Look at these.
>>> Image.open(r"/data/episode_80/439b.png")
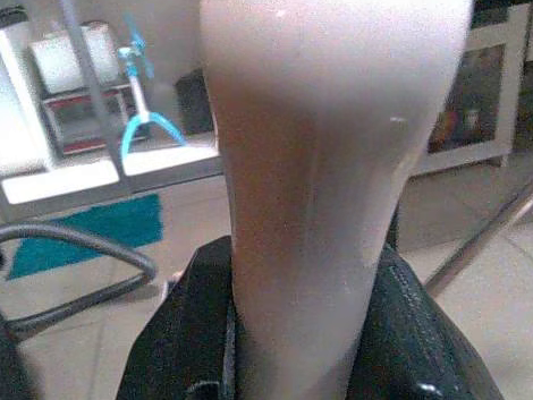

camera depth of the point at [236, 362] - 7.3 cm
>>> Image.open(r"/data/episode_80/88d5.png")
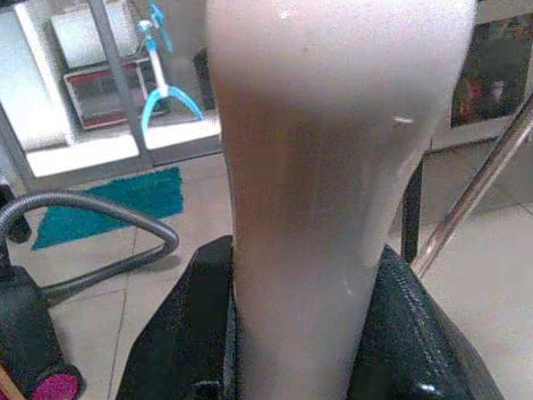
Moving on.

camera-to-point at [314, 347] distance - 6.7 cm
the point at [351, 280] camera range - 6.2 cm
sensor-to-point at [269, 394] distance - 7.6 cm
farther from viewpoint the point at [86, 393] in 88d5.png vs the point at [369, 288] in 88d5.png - The point at [86, 393] in 88d5.png
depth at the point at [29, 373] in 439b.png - 101.7 cm
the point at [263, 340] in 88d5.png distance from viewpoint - 6.8 cm
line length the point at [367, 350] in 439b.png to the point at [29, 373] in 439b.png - 116.4 cm
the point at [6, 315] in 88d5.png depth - 83.8 cm
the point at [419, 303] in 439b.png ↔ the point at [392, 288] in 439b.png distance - 0.4 cm
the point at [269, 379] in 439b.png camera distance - 7.1 cm
